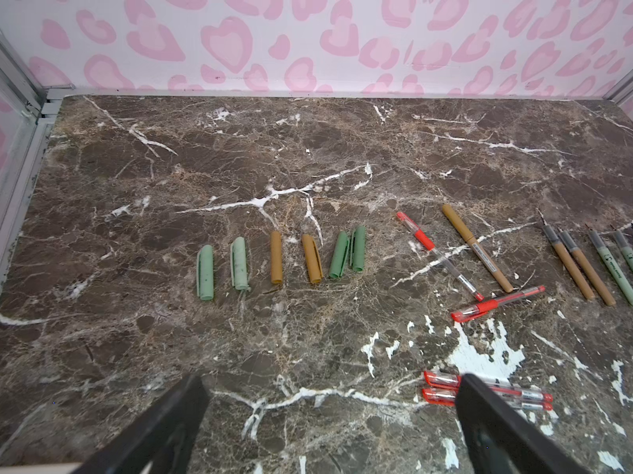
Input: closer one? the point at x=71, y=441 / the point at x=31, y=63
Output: The point at x=71, y=441, by the look of it.
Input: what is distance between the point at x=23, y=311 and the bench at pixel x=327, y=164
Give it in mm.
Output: Somewhere around 370 millimetres.
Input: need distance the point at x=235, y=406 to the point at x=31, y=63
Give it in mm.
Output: Somewhere around 520 millimetres.
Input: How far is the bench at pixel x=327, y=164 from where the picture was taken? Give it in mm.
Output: I'd estimate 403 millimetres.
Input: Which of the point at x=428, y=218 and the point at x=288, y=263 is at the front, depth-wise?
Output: That's the point at x=288, y=263.
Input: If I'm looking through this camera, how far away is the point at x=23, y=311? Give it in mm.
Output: It's about 271 millimetres away.
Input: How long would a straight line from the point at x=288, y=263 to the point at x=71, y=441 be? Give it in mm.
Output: roughly 234 millimetres
